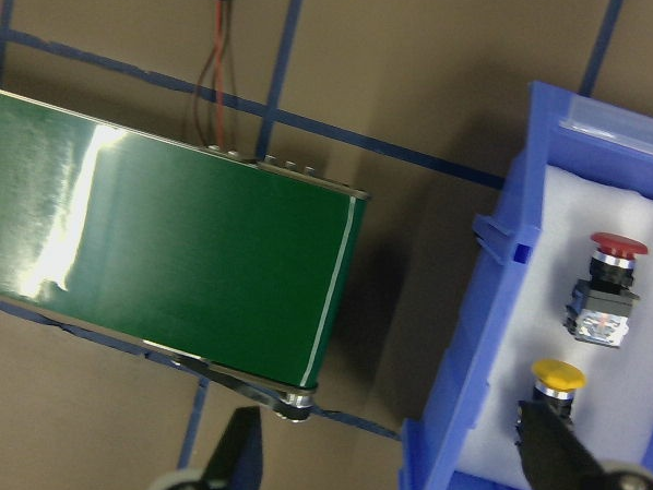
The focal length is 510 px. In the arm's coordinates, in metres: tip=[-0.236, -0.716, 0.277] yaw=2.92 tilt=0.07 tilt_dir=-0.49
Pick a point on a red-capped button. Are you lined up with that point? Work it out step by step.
Red-capped button: pixel (615, 245)
Going straight down, the gripper lands at: (390, 277)
Offset right in the image ≈ 0.159 m
Offset up in the image ≈ 0.031 m
Image right, in the arm's axes = (cos(yaw), sin(yaw)) = (cos(2.92), sin(2.92)) = (-0.976, 0.220)
Image up, in the arm's axes = (-sin(yaw), cos(yaw)) = (-0.220, -0.976)
Move = offset right * image right + offset up * image up = 0.159 * (-0.976, 0.220) + 0.031 * (-0.220, -0.976) = (-0.162, 0.005) m
Target = tip + move = (-0.236, -0.716) + (-0.162, 0.005) = (-0.398, -0.711) m
Length of the move = sqrt((-0.162)^2 + 0.005^2) = 0.162 m
Lined up (within 0.02 m)? 0.162 >= 0.02, so no
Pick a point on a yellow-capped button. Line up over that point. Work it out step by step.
Yellow-capped button: pixel (557, 374)
Going straight down, the gripper lands at: (390, 277)
Offset right in the image ≈ 0.124 m
Offset up in the image ≈ -0.067 m
Image right, in the arm's axes = (cos(yaw), sin(yaw)) = (cos(2.92), sin(2.92)) = (-0.976, 0.220)
Image up, in the arm's axes = (-sin(yaw), cos(yaw)) = (-0.220, -0.976)
Move = offset right * image right + offset up * image up = 0.124 * (-0.976, 0.220) + (-0.067) * (-0.220, -0.976) = (-0.106, 0.093) m
Target = tip + move = (-0.236, -0.716) + (-0.106, 0.093) = (-0.342, -0.623) m
Length of the move = sqrt((-0.106)^2 + 0.093^2) = 0.141 m
Lined up before the move (within 0.02 m)? 0.141 >= 0.02, so no
